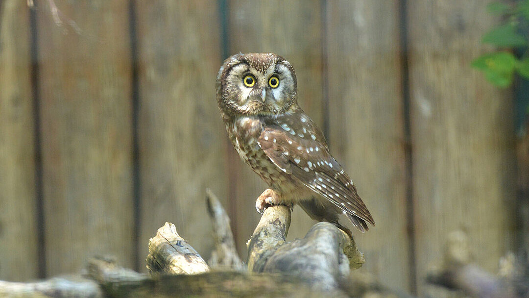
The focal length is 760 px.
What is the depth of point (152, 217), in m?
1.014
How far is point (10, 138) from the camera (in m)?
0.981
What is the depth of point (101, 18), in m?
0.993
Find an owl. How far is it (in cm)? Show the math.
Pixel: (284, 140)
Edges: (228, 58), (349, 234)
Size in the image = √((349 − 228)² + (234 − 58)²) = 214 px
Physical size ≈ 26.6 cm
Distance from the camera = focal length × physical size / size in the image = 760 × 26.6 / 214 = 94.5 cm
